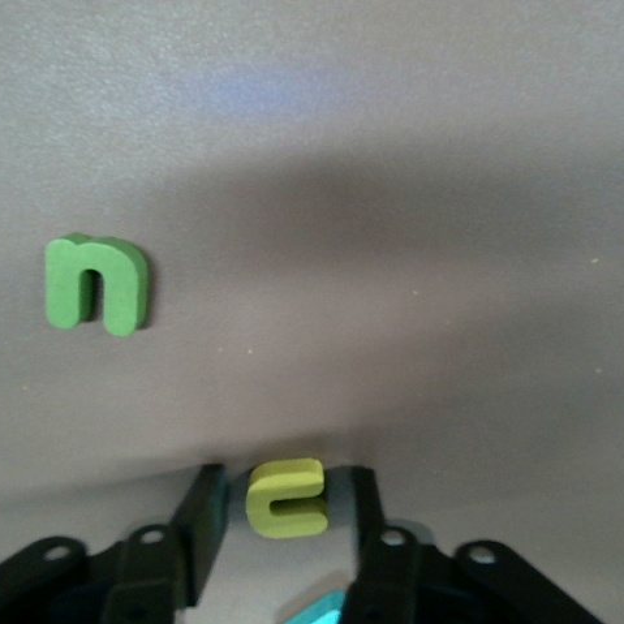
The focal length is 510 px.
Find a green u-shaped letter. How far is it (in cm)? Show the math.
Position in the image: (77, 254)
Edge pixels: (46, 284), (147, 284)
Apparent size = 147 - 46 = 101 px
Physical size ~ 2.5 cm
Depth = focal length * physical size / apparent size = 510 * 2.5 / 101 = 12.6 cm
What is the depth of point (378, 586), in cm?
9.4
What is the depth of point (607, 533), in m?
0.17
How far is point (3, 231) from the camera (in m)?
0.13
